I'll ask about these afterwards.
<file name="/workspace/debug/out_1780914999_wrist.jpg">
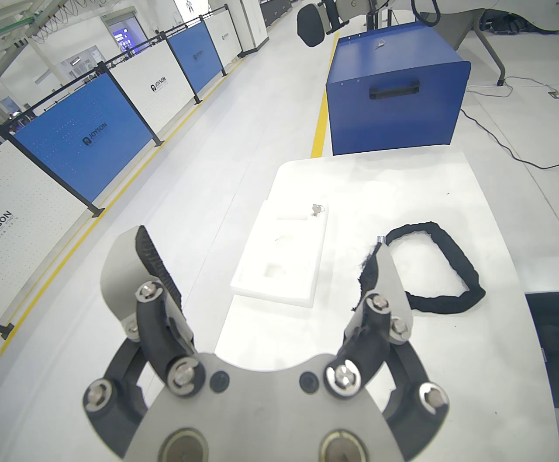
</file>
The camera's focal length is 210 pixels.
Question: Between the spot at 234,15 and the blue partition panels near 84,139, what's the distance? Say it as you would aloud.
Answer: Four hundred seventy-one centimetres

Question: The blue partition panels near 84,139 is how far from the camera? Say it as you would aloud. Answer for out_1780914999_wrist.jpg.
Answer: Two hundred thirty-two centimetres

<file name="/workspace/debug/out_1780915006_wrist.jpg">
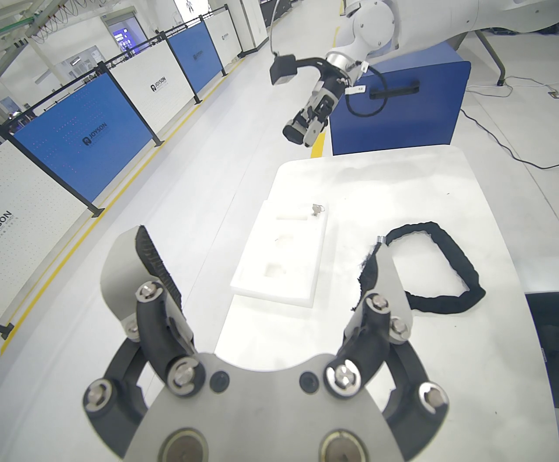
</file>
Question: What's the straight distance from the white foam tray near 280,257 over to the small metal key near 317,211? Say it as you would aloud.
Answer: Seventeen centimetres

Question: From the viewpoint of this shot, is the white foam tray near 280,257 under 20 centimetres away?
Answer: No

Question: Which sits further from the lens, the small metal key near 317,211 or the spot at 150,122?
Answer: The spot at 150,122

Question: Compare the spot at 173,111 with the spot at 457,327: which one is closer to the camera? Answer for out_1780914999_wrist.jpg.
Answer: The spot at 457,327

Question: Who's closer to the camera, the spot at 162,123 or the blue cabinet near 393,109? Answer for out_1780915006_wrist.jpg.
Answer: The blue cabinet near 393,109

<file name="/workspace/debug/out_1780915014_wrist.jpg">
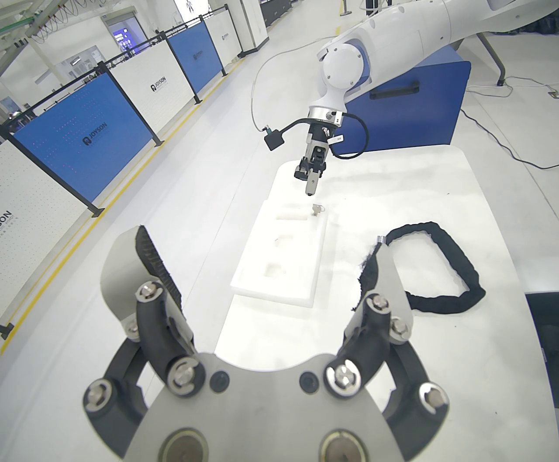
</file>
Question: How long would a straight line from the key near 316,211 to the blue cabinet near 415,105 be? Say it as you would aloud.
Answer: Forty-eight centimetres

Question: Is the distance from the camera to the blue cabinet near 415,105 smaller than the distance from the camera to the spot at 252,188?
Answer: Yes

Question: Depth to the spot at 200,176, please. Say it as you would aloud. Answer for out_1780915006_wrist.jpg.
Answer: Two hundred twenty-three centimetres

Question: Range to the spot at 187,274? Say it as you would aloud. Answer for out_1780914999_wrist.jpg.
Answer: One hundred forty-six centimetres

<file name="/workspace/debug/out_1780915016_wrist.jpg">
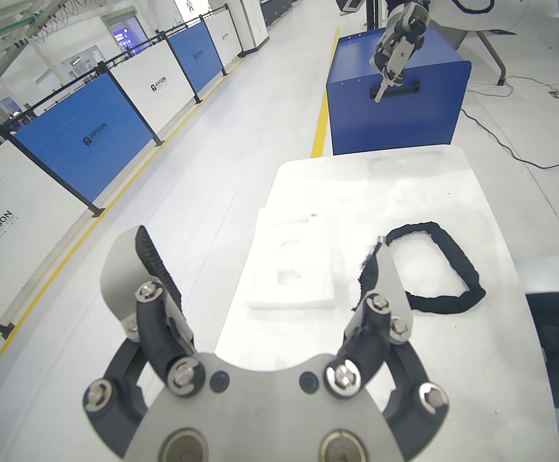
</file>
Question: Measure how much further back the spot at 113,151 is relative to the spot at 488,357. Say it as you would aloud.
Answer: Two hundred thirty-three centimetres

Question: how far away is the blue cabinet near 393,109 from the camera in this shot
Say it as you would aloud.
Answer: Sixty-six centimetres

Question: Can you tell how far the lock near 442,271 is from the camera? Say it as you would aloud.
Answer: Forty-two centimetres

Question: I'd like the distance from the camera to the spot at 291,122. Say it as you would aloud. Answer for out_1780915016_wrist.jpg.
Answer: Two hundred thirty-four centimetres

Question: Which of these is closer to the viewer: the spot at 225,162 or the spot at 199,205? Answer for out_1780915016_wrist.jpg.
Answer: The spot at 199,205

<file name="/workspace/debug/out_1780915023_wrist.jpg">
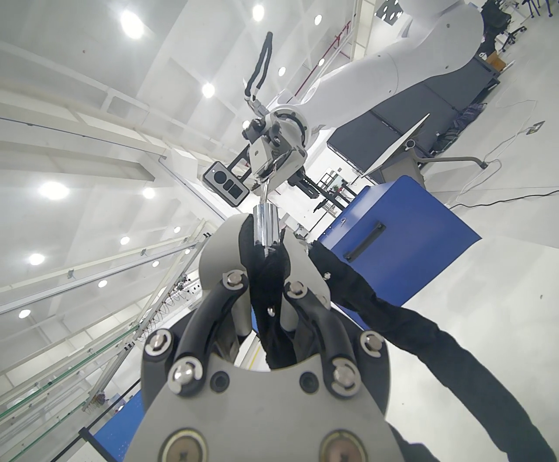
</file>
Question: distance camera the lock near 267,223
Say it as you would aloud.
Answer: Thirteen centimetres

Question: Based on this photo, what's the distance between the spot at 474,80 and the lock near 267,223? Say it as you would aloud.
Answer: Five hundred sixteen centimetres

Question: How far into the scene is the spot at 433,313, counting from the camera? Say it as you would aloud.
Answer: Forty-two centimetres

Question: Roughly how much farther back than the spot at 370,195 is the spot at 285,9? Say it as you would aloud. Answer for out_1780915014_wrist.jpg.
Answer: Four hundred ninety-three centimetres

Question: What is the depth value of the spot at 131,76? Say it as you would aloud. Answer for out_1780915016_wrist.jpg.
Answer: Two hundred eighty-two centimetres

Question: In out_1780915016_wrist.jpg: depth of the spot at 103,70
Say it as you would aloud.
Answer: Two hundred forty-two centimetres

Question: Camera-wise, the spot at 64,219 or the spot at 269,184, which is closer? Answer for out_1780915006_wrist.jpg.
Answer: The spot at 269,184

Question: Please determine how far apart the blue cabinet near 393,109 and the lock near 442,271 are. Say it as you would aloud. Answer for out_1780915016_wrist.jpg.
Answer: Fifty-four centimetres

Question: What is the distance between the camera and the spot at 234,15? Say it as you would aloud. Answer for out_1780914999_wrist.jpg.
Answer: Four hundred forty-nine centimetres

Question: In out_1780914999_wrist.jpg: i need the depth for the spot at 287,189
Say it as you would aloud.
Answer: Seventy-four centimetres

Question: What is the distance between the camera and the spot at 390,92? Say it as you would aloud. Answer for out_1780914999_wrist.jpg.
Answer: Sixty-one centimetres

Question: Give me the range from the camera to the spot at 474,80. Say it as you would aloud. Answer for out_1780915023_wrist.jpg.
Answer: Three hundred six centimetres

